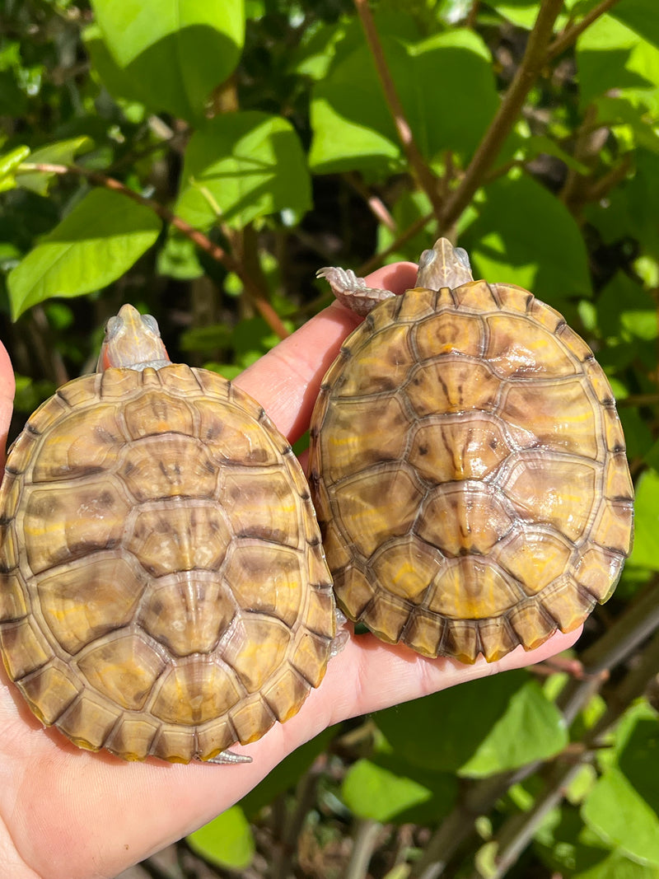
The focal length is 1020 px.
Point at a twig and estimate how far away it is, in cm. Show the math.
Location: (182, 227)
Endpoints: (26, 161), (287, 330)
Apparent span = √((287 - 26)² + (330 - 161)²) = 311 px
Actual span ≈ 8.9 cm
Distance = focal length × actual span / apparent span = 1020 × 8.9 / 311 = 29.2 cm
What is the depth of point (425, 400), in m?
0.283
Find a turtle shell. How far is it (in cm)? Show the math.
Location: (471, 471)
Endpoints: (468, 264), (488, 657)
Apparent span = √((488 - 468)² + (657 - 264)²) = 394 px
Actual span ≈ 11.0 cm
Distance = focal length × actual span / apparent span = 1020 × 11.0 / 394 = 28.5 cm
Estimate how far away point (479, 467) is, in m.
0.275
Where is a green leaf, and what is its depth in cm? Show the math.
Location: (476, 726)
Endpoints: (383, 733), (561, 719)
Apparent span = √((561 - 383)² + (733 - 719)²) = 179 px
Actual span ≈ 5.2 cm
Distance = focal length × actual span / apparent span = 1020 × 5.2 / 179 = 29.6 cm
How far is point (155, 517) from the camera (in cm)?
26.2
